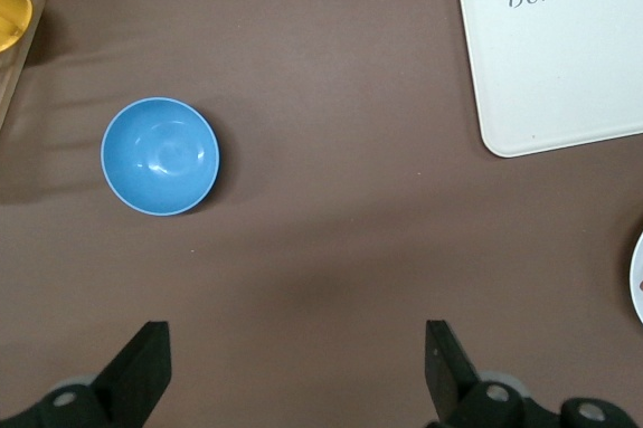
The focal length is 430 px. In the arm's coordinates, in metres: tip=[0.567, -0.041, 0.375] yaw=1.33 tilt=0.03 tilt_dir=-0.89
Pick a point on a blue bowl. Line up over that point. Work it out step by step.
Blue bowl: at (160, 149)
Going straight down, the gripper lands at: (323, 182)
Error right in the image ≈ -0.197 m
Error up in the image ≈ 0.046 m
Image right, in the arm's axes = (cos(yaw), sin(yaw)) = (cos(1.33), sin(1.33)) = (0.238, 0.971)
Image up, in the arm's axes = (-sin(yaw), cos(yaw)) = (-0.971, 0.238)
Move = error right · image right + error up · image up = -0.197 · (0.238, 0.971) + 0.046 · (-0.971, 0.238) = (-0.092, -0.180) m
Target = tip + move = (0.567, -0.041) + (-0.092, -0.180) = (0.475, -0.221) m
Distance to move = √((-0.092)² + (-0.180)²) = 0.202 m
Already lined up (within 0.02 m)? 0.202 ≥ 0.02, so no
